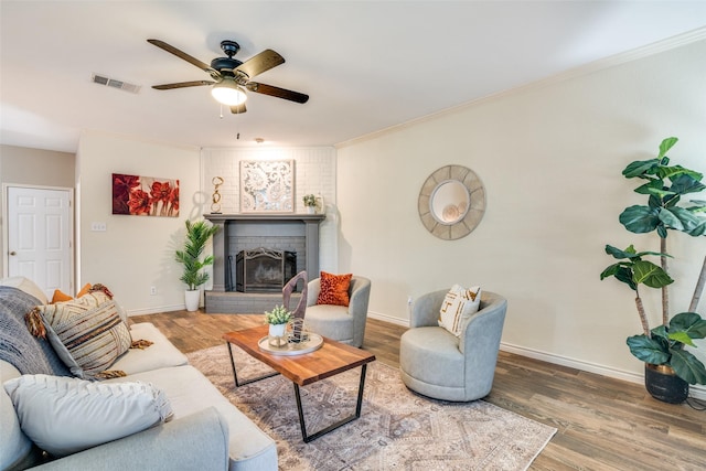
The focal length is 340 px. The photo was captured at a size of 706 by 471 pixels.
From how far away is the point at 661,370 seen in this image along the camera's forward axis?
2.47 m

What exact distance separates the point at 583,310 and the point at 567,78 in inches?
82.6

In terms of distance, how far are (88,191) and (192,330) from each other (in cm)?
250

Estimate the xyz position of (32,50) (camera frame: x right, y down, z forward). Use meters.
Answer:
(-2.54, -1.47, 2.68)

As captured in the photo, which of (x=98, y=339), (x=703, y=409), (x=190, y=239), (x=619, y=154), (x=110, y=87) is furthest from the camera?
(x=190, y=239)

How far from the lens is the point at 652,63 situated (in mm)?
2693

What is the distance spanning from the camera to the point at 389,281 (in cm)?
475

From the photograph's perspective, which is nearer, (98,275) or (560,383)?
(560,383)

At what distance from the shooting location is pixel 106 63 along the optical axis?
291 cm

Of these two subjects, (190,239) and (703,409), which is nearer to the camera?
(703,409)

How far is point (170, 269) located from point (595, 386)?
5561 millimetres

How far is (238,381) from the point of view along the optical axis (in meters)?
2.79

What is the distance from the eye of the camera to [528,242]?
3354 millimetres

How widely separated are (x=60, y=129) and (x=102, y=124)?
2.59ft

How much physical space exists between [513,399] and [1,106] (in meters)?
6.07

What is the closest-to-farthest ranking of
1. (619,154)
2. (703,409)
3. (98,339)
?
(98,339), (703,409), (619,154)

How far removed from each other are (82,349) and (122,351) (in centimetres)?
32

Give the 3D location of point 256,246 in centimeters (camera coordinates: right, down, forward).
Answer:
(-159, 18, 559)

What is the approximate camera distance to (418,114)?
414cm

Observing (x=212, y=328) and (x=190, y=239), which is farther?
(x=190, y=239)

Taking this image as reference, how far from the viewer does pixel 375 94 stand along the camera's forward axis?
356 centimetres

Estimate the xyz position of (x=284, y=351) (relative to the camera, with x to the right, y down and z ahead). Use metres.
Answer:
(-0.46, 0.77, 2.25)

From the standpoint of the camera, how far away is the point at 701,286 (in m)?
2.38
